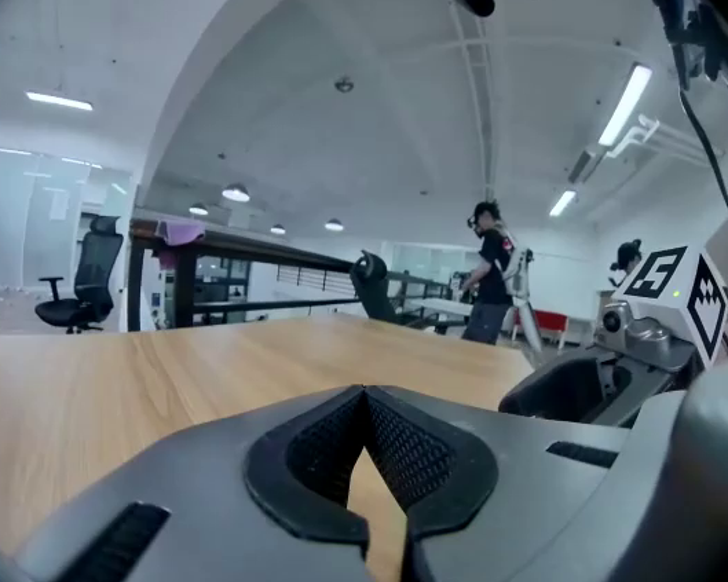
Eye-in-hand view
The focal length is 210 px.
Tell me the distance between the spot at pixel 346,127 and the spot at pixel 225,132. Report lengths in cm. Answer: About 224.7 cm
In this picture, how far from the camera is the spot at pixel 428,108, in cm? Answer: About 233.9 cm
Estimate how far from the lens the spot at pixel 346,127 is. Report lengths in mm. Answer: About 2908 mm
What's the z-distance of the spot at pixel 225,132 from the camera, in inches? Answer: About 108.7 in
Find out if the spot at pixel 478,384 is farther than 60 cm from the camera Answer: Nope
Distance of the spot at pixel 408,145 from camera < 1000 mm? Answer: Nope
